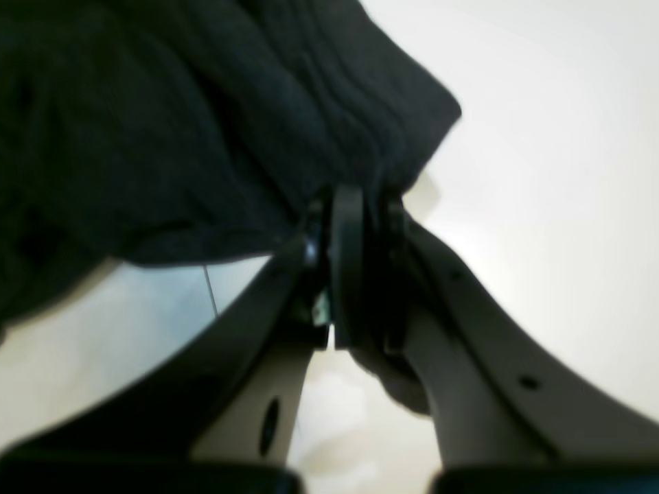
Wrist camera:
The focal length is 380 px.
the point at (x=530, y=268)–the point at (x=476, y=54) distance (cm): 14.7
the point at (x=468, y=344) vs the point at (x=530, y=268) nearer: point at (x=468, y=344)
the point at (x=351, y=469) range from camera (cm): 26.9
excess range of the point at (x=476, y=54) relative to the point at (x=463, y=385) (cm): 17.0
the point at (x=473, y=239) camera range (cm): 25.1
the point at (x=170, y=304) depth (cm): 25.5
